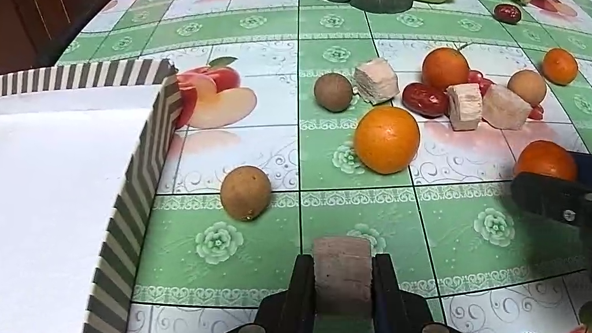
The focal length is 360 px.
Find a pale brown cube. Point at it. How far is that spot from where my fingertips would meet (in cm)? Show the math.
Where the fingertips would meet: pixel (341, 265), depth ≈ 13.1 cm
Pale brown cube: pixel (342, 274), depth ≈ 10.3 cm
Ahead = object depth − fingertip depth = 10.3 − 13.1 = -2.8 cm
Right of the fingertips ≈ 0.0 cm
Down from the fingertips ≈ -0.5 cm
Straight-line distance = √(ahead² + right² + down²) = √((-2.8)² + 0.0² + (-0.5)²) = 2.8 cm
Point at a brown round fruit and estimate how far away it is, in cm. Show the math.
Position in the image: (245, 193)
Edge pixels: (245, 165), (245, 221)
Span in pixels = 221 − 165 = 56 px
Real span ≈ 2.5 cm
Distance = focal length × real span ÷ span in pixels = 360 × 2.5 ÷ 56 = 16.1 cm
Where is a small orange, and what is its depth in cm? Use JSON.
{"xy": [546, 159], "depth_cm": 15.3}
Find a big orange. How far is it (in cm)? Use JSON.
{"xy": [387, 139], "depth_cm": 16.7}
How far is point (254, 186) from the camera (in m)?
0.153
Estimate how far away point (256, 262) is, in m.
0.152
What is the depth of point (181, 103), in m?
0.205
